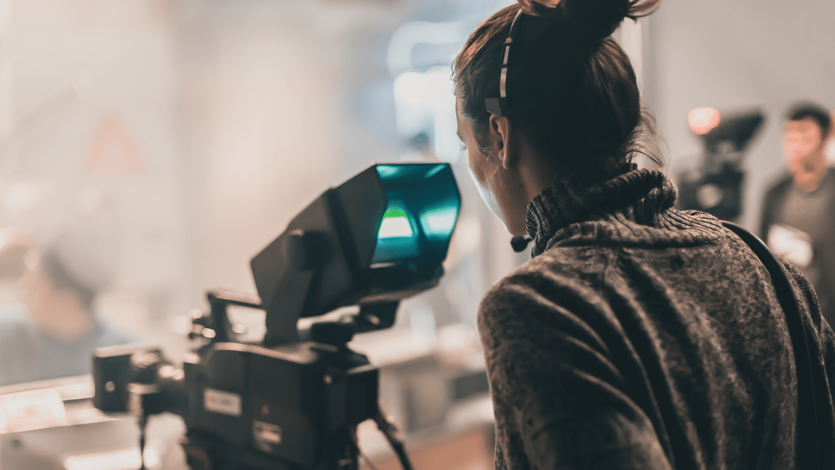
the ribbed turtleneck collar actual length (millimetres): 163
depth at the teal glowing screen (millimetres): 1147
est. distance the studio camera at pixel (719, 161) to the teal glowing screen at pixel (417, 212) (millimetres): 1616
